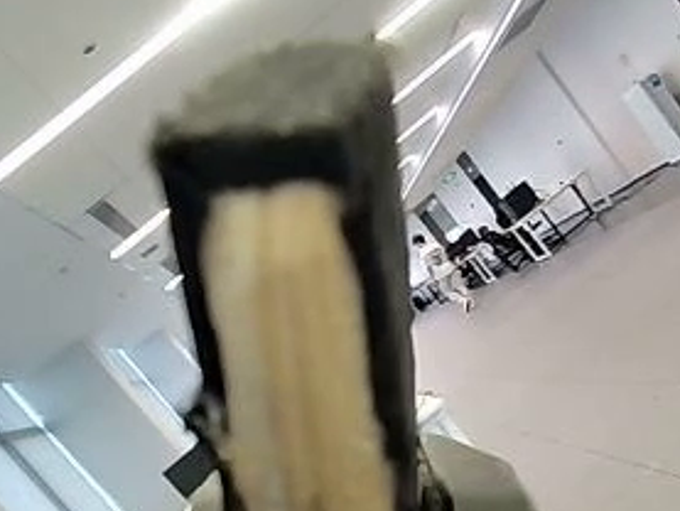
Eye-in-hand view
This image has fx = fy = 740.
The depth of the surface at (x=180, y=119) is 0.052 m.
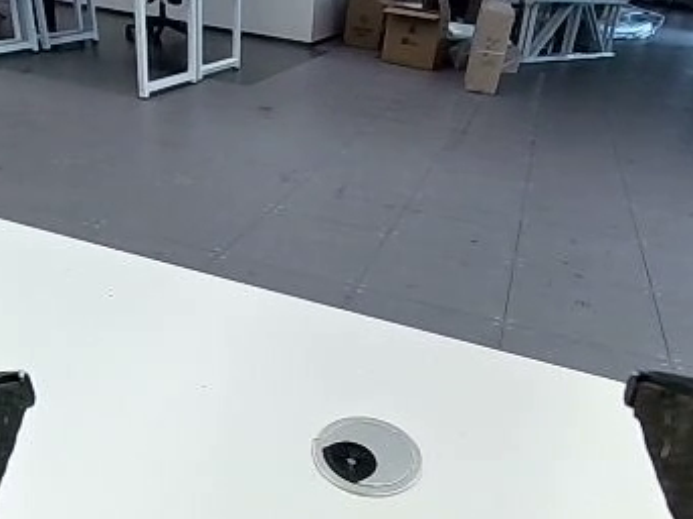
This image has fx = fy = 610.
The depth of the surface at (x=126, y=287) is 0.430 m.
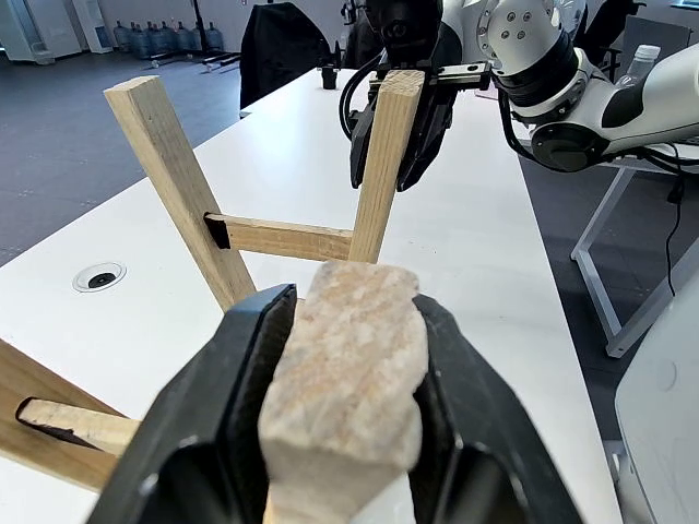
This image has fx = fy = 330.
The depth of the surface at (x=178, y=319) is 0.347 m.
